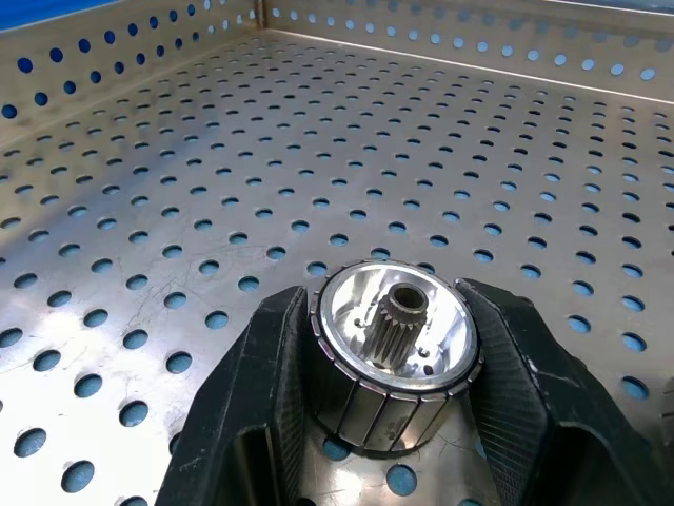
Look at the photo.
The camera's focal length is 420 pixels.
Seen from the camera, the spot at 116,272 lies at a depth of 13.0 cm.
The distance from the camera to the metal roller at 394,353 is 8.1 cm.
The picture puts the spot at 328,261 at a depth of 13.6 cm.
The vector from the spot at 116,272 to the spot at 129,433 has a length of 5.5 cm.
As the crow flies, the spot at 632,134 to the metal roller at 394,353 is 21.5 cm.
The picture puts the spot at 527,63 at a depth of 26.7 cm.
